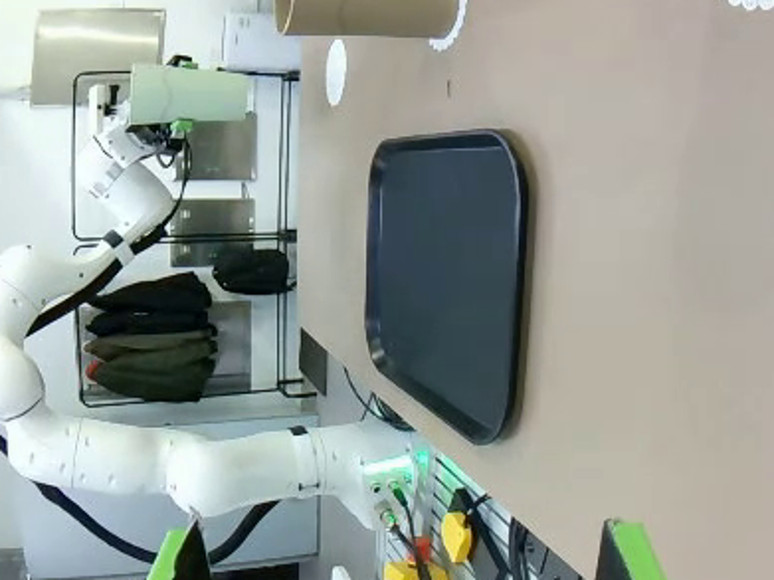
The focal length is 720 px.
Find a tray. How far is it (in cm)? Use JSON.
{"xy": [446, 254], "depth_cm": 66.9}
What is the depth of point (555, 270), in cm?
50.4
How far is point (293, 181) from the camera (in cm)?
444.4
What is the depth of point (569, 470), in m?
0.50
